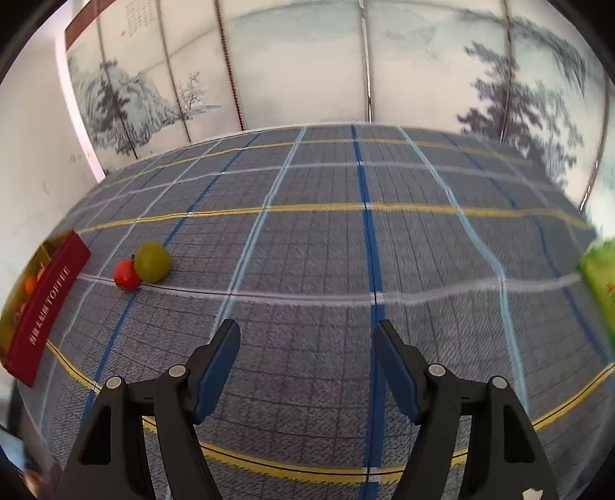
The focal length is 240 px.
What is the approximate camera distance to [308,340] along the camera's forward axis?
137 mm

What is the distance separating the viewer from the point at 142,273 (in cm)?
16.8

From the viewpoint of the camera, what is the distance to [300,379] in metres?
0.12

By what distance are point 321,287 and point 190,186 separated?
27.6 cm

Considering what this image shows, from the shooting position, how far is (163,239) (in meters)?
0.23

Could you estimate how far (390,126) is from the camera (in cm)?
43.2

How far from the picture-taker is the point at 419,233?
0.19m

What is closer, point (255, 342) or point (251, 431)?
point (251, 431)

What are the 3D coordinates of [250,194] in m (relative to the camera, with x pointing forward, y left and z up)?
(0.269, 0.066, 0.079)

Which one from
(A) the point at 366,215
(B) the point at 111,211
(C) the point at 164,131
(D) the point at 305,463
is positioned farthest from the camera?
(C) the point at 164,131

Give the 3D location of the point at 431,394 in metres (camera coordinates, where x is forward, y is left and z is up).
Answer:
(0.060, -0.041, -0.044)

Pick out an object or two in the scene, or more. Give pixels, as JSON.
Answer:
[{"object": "tray", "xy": [46, 304]}]

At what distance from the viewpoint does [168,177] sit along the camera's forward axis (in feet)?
1.23

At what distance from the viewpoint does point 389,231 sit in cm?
19.5

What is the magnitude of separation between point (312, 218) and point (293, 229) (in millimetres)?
23

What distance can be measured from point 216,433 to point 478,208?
30.8 centimetres

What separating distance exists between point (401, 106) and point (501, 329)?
0.79m

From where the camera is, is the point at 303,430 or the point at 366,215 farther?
the point at 366,215
